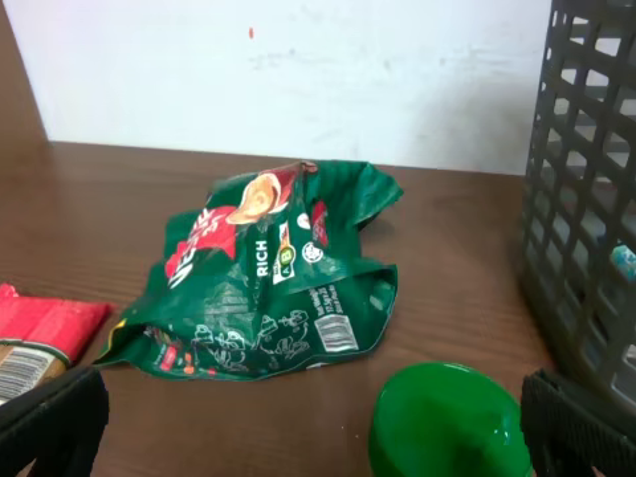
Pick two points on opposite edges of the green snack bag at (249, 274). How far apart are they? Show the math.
Physical span ~ 16.2 cm
Edges: (249, 174), (249, 379)
Apparent span = 379 - 174 = 205 px
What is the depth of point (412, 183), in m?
0.568
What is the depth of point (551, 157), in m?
0.297
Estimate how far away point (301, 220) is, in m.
0.291
